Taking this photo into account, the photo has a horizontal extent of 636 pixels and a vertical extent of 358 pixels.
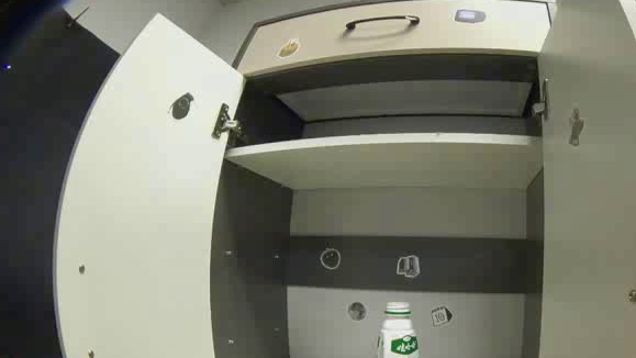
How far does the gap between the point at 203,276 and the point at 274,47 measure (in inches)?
16.68

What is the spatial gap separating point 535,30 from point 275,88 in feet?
1.474

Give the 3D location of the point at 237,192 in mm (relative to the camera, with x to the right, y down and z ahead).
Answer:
(-143, 20, 618)

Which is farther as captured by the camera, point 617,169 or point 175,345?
point 175,345

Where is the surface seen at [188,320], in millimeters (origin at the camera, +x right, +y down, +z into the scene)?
(-199, 196, 441)

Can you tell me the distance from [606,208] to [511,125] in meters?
0.569

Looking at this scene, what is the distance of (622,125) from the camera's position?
16.1cm

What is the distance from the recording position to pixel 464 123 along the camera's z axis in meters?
0.721

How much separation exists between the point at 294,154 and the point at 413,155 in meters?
0.184

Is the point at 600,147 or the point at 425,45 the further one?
the point at 425,45

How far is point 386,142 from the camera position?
0.484 meters

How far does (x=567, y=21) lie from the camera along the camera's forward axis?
0.275m

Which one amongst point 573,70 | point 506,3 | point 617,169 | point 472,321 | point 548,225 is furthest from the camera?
point 472,321

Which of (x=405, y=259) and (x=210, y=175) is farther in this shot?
(x=405, y=259)

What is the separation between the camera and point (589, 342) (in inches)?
6.71

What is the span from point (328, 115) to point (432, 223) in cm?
36.5

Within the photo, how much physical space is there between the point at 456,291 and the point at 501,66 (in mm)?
497

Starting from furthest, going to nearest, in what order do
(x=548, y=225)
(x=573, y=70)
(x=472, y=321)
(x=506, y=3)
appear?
(x=472, y=321) > (x=506, y=3) > (x=548, y=225) > (x=573, y=70)

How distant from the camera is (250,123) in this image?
2.086ft

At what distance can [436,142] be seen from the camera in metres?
0.456

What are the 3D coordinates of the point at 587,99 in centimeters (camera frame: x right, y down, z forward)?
(20.8, -9.2, 22.7)

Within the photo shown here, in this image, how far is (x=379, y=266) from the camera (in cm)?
70.9

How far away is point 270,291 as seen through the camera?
0.694 metres
